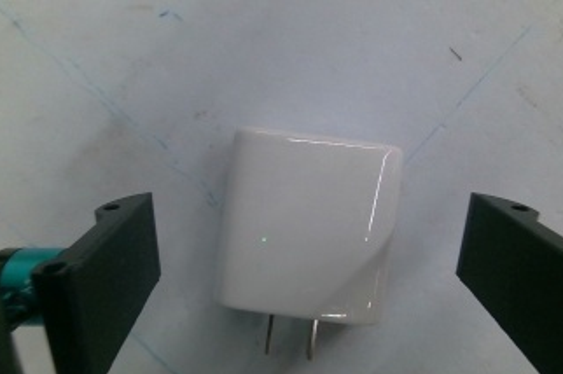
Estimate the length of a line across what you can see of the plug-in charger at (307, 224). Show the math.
True size ≈ 4.9 cm
Edges: (296, 317), (319, 136)
Apparent size = √((319 - 296)² + (317 - 136)²) = 182 px
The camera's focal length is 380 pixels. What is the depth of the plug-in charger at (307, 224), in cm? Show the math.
Depth = focal length · true size / apparent size = 380 · 4.9 / 182 = 10.2 cm
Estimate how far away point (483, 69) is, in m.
0.12
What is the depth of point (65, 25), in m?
0.13
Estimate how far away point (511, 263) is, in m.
0.08
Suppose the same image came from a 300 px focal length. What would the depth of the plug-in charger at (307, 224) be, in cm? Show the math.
Depth = focal length · true size / apparent size = 300 · 4.9 / 182 = 8.1 cm
